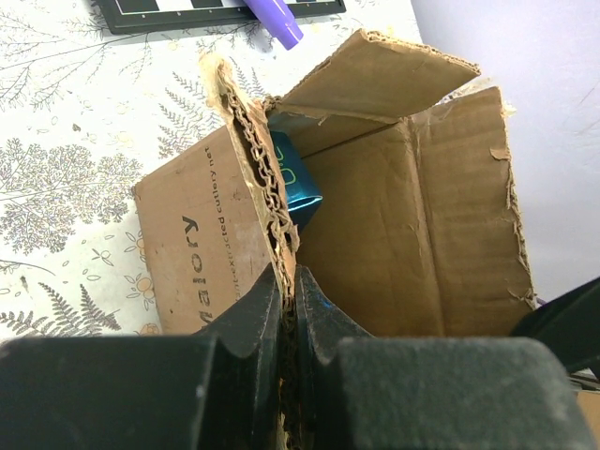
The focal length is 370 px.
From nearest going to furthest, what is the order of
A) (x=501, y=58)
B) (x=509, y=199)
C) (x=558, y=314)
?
(x=558, y=314) < (x=509, y=199) < (x=501, y=58)

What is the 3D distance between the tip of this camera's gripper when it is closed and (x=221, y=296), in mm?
74

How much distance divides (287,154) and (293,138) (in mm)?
27

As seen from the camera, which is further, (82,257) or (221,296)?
(82,257)

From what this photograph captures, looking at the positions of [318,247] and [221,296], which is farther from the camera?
[318,247]

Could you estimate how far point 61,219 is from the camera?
29.0 cm

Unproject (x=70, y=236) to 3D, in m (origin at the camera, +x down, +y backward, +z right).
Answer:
(0.007, -0.293, -0.178)

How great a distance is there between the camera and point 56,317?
28.3cm

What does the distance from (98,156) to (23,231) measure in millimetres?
82

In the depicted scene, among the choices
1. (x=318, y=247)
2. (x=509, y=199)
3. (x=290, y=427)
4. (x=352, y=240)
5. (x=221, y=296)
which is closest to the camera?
(x=290, y=427)

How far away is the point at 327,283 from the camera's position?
294 mm

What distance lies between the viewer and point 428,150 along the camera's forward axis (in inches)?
8.34

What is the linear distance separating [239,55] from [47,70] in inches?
7.45

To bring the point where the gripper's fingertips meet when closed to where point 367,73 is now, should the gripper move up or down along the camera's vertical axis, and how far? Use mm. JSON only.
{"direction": "up", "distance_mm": 81}

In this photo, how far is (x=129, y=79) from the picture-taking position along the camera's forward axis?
33.1 centimetres

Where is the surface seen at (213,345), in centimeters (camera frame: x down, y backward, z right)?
(1.2, -3.9, -0.8)

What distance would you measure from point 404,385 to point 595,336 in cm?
14.1

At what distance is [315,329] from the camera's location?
83mm

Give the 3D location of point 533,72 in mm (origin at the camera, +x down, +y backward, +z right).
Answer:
(-248, -578, 384)

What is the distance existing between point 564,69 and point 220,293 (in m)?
0.632

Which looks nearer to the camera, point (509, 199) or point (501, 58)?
point (509, 199)

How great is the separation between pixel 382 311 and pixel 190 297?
13.4 centimetres

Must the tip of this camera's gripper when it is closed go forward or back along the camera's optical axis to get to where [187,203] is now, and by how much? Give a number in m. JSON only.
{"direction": "forward", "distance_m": 0.076}

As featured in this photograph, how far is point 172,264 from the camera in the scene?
268mm

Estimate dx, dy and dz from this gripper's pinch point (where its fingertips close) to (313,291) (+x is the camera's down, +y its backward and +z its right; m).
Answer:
(0.001, 0.038, 0.008)

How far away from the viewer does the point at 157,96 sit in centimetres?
34.5

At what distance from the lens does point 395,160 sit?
22.6 centimetres
